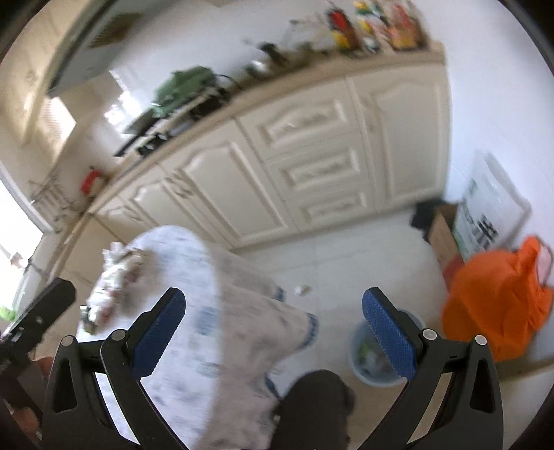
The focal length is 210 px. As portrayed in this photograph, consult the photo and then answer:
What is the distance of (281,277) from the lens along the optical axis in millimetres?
1099

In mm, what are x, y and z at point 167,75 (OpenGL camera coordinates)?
(-647, 933, -953)

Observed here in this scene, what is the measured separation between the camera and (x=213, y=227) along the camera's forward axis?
3.690ft

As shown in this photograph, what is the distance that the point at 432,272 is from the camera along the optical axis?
75.0 centimetres

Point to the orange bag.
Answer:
[495, 312]

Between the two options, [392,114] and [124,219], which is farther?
[124,219]

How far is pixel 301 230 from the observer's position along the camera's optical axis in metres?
1.11

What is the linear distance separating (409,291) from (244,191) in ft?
2.79

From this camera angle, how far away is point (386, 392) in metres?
0.53

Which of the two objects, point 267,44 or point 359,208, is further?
point 359,208

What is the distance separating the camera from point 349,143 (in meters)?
0.73

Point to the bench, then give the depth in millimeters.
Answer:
(215, 312), 251 millimeters

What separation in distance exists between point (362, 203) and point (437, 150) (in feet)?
1.49

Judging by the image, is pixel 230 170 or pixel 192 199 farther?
pixel 192 199

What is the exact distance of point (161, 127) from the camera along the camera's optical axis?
804mm

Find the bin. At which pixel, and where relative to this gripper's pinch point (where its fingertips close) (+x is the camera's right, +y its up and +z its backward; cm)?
[367,360], offset (34.9, -45.3, -49.1)

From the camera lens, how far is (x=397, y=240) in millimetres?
936

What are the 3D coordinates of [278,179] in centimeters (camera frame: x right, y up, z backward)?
(2.8, 20.0, -87.5)

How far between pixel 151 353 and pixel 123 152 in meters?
1.19

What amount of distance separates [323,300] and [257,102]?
853mm
